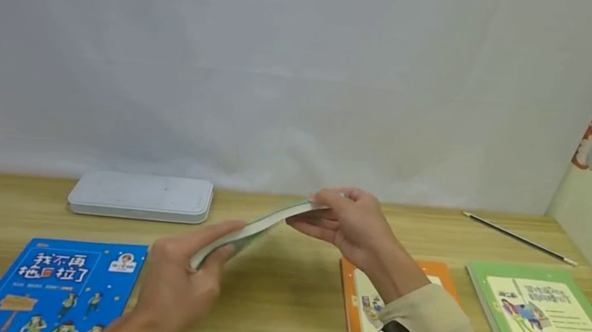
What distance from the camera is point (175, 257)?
14.32 inches

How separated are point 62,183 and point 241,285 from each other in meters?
0.347

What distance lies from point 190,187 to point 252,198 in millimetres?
107

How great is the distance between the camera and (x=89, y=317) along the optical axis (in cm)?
49.4

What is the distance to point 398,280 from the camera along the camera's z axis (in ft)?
1.370

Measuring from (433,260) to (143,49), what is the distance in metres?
0.544

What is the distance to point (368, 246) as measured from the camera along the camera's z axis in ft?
1.444

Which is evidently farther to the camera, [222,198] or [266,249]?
[222,198]

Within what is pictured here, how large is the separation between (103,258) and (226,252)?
242 millimetres

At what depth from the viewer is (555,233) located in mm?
736

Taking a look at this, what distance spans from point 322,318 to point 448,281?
0.635 feet

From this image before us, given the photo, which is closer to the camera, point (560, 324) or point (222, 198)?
point (560, 324)

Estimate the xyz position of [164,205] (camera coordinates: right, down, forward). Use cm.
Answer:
(-19.6, 6.6, 64.5)

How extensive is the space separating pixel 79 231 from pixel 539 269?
0.668 m

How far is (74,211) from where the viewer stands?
642 mm

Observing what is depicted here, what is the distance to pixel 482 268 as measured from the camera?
2.089ft

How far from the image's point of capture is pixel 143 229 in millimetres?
617

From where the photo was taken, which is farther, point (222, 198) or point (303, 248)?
point (222, 198)

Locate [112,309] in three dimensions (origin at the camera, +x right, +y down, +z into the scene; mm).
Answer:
(-214, 185, 506)

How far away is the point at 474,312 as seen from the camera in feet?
1.892

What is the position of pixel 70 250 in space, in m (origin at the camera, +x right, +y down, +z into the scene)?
(-0.297, 0.124, 0.570)
